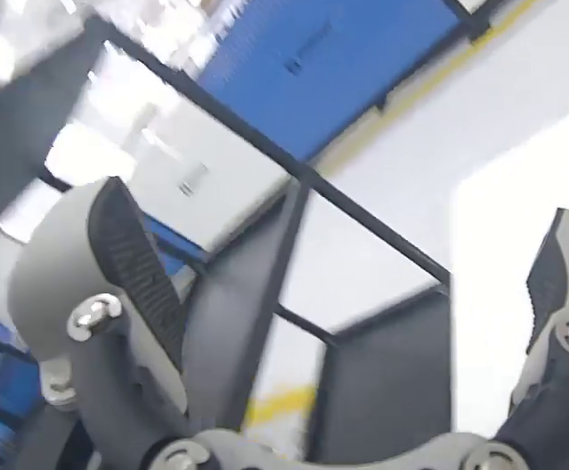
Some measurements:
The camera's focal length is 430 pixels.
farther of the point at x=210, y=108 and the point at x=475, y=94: point at x=475, y=94
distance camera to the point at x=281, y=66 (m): 2.5
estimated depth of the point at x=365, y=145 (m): 2.5
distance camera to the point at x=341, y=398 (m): 0.9
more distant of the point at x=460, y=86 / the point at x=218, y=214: point at x=218, y=214
